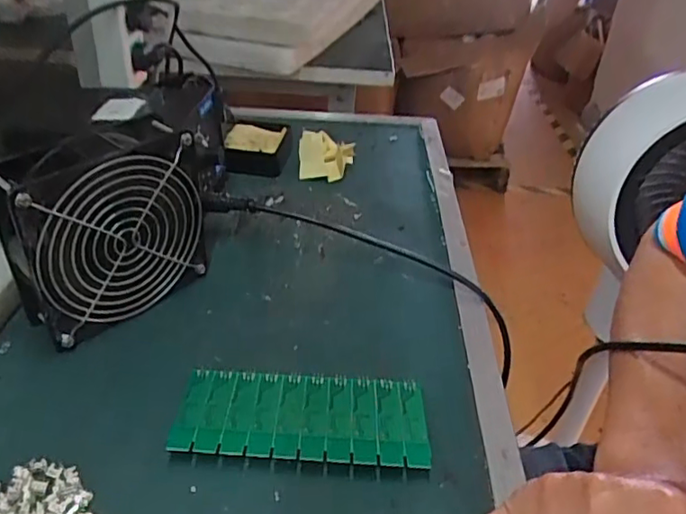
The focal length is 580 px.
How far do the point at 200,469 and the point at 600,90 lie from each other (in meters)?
2.700

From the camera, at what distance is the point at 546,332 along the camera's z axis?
5.158 feet

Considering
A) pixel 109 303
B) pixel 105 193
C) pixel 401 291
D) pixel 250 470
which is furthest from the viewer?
pixel 401 291

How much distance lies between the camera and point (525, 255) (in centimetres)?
186.1

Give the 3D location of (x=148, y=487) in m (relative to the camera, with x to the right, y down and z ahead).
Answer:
(-0.099, 0.118, 0.297)

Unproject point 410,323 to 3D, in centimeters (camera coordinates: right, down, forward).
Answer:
(4.8, 4.7, 41.4)

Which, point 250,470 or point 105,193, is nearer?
point 250,470

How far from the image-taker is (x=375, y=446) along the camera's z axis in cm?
31.5

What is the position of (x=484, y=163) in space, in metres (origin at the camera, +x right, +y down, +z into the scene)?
(0.514, -0.340, 2.122)

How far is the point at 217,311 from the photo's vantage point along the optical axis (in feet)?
1.332

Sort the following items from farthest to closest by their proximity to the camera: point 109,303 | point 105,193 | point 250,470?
point 109,303
point 105,193
point 250,470

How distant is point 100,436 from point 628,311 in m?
0.318

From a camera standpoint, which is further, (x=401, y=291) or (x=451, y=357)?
(x=401, y=291)

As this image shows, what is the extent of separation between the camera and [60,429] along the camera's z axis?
0.316 meters

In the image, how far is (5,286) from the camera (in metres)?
0.362

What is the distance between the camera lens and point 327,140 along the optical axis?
59.6 centimetres

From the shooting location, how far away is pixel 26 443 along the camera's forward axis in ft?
1.011

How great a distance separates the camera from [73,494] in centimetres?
28.7

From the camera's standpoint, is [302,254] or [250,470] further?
[302,254]

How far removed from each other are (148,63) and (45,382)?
0.403 m

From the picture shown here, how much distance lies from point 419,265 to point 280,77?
472 mm

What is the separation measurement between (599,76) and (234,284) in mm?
2565

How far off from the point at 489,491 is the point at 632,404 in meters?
0.086
